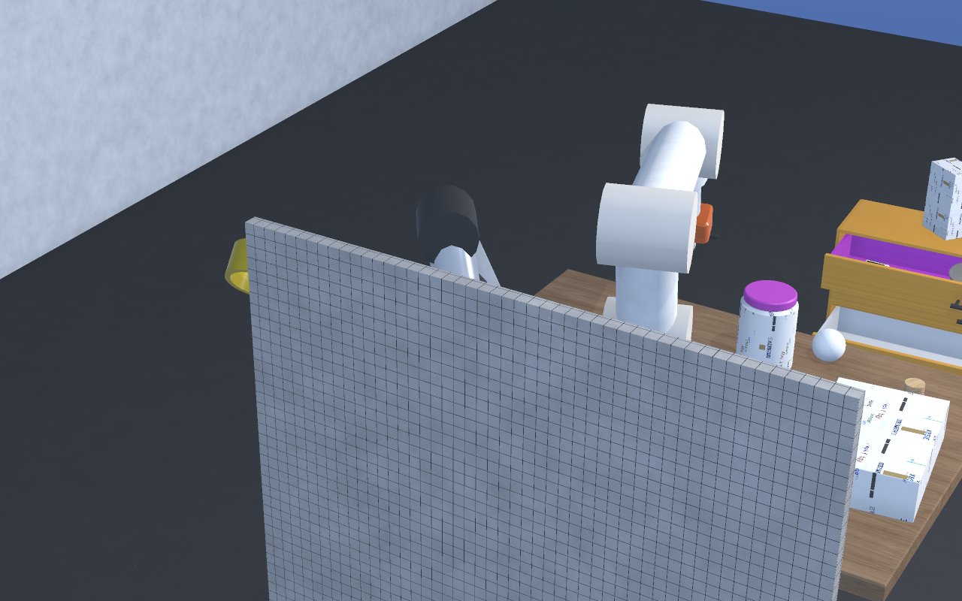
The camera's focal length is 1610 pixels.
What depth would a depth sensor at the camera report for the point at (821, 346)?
~2.52 m
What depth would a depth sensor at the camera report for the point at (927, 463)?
~2.17 m
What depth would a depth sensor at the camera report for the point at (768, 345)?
~2.47 m
